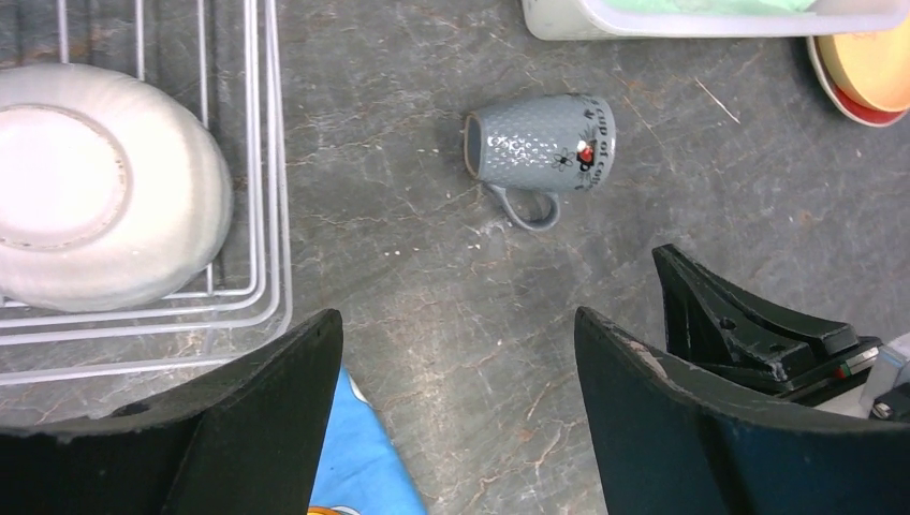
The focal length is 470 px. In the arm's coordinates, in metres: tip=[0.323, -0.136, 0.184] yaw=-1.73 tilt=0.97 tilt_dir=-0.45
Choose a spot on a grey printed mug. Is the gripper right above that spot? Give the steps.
Grey printed mug: at (539, 140)
Going straight down, the gripper lands at: (359, 294)
Gap right in the image ≈ 0.101 m
Gap up in the image ≈ 0.097 m
Image right, in the arm's axes = (cos(yaw), sin(yaw)) = (cos(-1.73), sin(-1.73)) = (-0.159, -0.987)
Image up, in the arm's axes = (-sin(yaw), cos(yaw)) = (0.987, -0.159)
Move = gap right · image right + gap up · image up = 0.101 · (-0.159, -0.987) + 0.097 · (0.987, -0.159) = (0.080, -0.115) m
Goal = tip + move = (0.323, -0.136) + (0.080, -0.115) = (0.403, -0.251) m
Length of the move = √(0.080² + (-0.115)²) = 0.140 m
Lined up (within 0.02 m)? 0.140 ≥ 0.02, so no
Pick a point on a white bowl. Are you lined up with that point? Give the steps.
White bowl: at (115, 181)
Going straight down, the gripper lands at: (359, 294)
Gap right in the image ≈ -0.112 m
Gap up in the image ≈ 0.051 m
Image right, in the arm's axes = (cos(yaw), sin(yaw)) = (cos(-1.73), sin(-1.73)) = (-0.159, -0.987)
Image up, in the arm's axes = (-sin(yaw), cos(yaw)) = (0.987, -0.159)
Move = gap right · image right + gap up · image up = -0.112 · (-0.159, -0.987) + 0.051 · (0.987, -0.159) = (0.068, 0.102) m
Goal = tip + move = (0.323, -0.136) + (0.068, 0.102) = (0.391, -0.034) m
Length of the move = √(0.068² + 0.102²) = 0.123 m
Lined up (within 0.02 m)? 0.123 ≥ 0.02, so no
